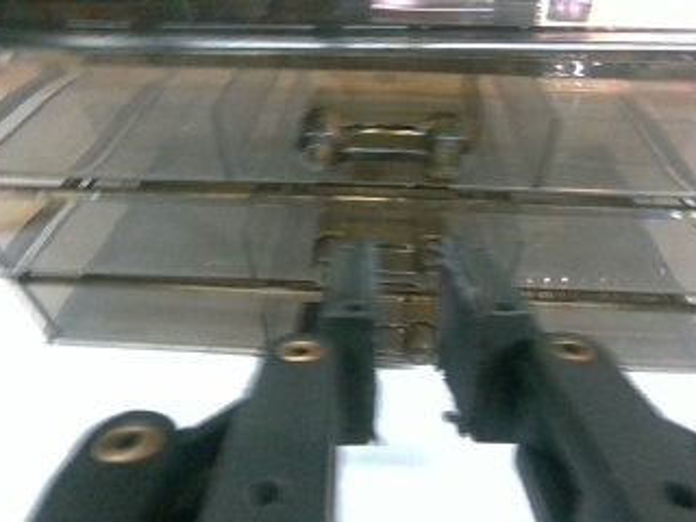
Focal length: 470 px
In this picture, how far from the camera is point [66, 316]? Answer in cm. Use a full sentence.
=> Point [66, 316] lies at roughly 16 cm from the camera.
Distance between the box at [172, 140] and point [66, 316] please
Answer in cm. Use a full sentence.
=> The real-world distance between the box at [172, 140] and point [66, 316] is approximately 8 cm.
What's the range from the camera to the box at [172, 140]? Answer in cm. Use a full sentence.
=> The camera sees the box at [172, 140] at a depth of 11 cm.
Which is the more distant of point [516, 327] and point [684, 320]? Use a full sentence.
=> Depth comparison of point [516, 327] and point [684, 320]: the farther is point [684, 320].
